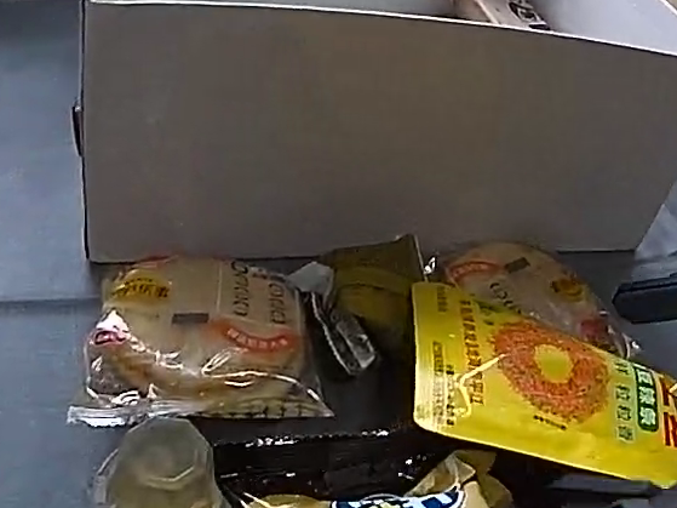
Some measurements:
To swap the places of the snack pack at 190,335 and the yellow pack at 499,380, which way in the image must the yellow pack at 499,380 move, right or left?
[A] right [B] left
B

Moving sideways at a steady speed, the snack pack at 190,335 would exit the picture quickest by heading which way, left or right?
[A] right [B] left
B

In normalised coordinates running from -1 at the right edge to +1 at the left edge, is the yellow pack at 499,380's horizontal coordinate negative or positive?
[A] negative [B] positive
A

